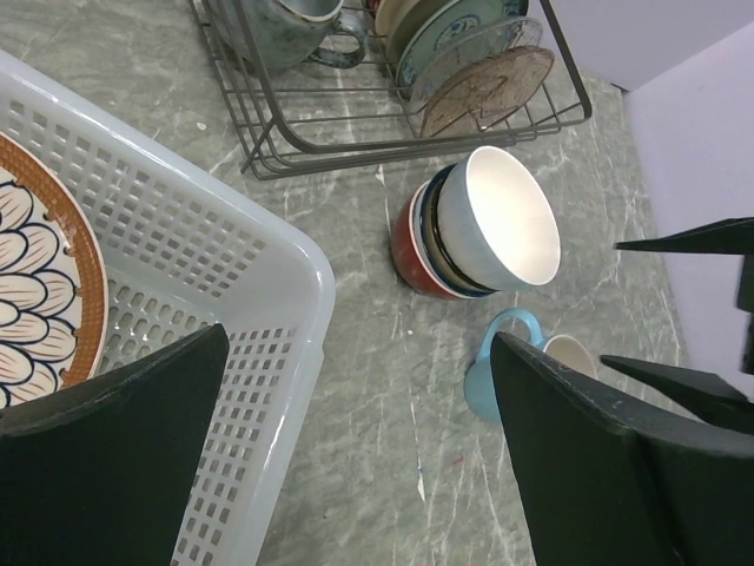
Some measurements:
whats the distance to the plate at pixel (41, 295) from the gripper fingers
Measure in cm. 18.7 cm
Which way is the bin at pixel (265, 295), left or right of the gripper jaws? Left
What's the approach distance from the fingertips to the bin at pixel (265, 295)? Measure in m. 0.106 m
